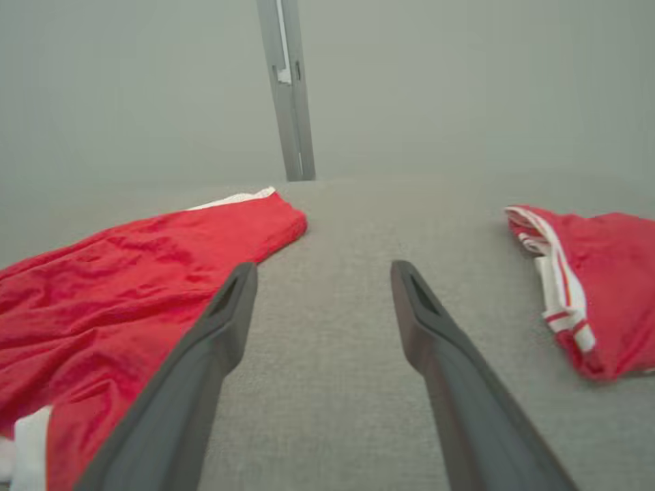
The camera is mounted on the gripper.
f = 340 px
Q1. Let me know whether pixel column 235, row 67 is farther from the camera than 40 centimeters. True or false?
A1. True

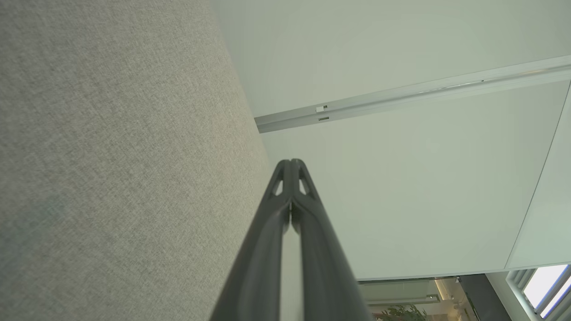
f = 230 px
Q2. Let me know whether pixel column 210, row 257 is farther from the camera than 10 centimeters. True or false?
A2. True

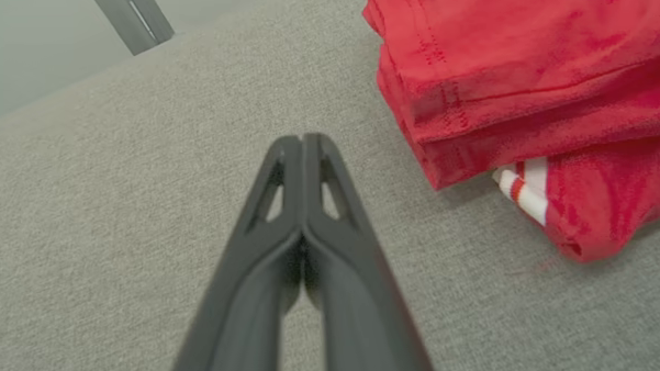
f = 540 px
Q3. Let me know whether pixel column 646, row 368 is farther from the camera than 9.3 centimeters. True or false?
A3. True

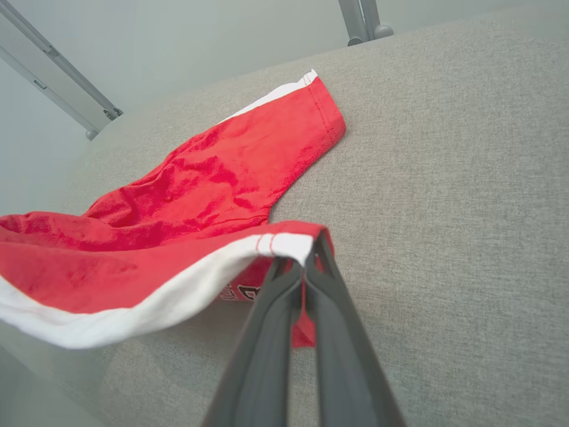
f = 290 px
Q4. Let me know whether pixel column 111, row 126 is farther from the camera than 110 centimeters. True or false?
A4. False

